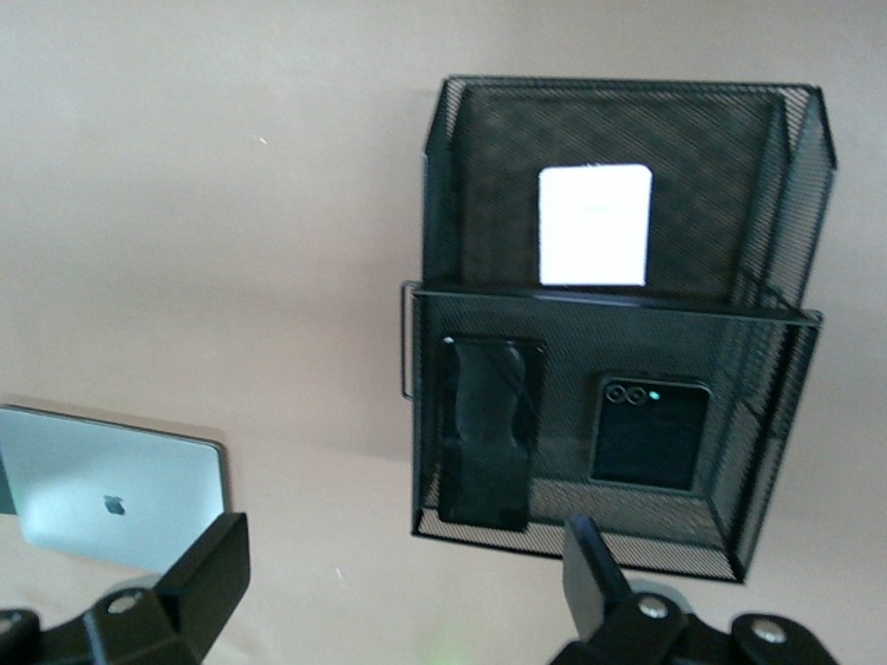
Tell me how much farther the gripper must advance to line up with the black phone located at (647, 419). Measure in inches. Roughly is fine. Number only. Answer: 8
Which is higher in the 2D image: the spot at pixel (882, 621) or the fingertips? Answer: the fingertips
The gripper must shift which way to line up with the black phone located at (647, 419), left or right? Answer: right
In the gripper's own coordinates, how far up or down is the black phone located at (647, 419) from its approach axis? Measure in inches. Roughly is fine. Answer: down 1
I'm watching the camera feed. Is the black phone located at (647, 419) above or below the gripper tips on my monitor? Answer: above
